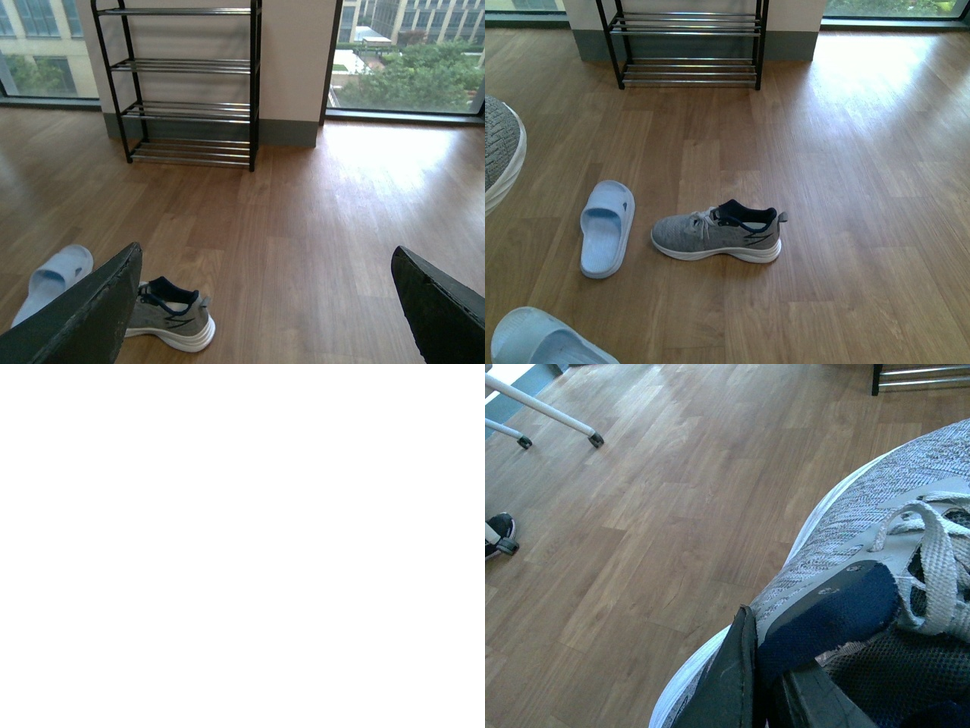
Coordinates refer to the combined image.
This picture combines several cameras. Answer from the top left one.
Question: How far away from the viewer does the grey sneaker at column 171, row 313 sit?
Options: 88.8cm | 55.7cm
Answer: 55.7cm

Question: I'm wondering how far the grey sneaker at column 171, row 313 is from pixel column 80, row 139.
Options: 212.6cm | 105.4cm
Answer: 105.4cm

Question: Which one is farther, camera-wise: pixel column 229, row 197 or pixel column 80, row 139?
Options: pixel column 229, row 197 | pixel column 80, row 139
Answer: pixel column 80, row 139

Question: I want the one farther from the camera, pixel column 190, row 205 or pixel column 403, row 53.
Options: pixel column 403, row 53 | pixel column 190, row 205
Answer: pixel column 403, row 53

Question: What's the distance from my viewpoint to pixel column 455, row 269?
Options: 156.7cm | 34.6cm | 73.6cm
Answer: 73.6cm

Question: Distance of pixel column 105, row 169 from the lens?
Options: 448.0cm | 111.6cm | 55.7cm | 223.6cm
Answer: 111.6cm

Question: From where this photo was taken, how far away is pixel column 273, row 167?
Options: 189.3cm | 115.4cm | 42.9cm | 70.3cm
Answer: 115.4cm

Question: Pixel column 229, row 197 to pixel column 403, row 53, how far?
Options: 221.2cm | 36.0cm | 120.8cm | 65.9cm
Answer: 120.8cm

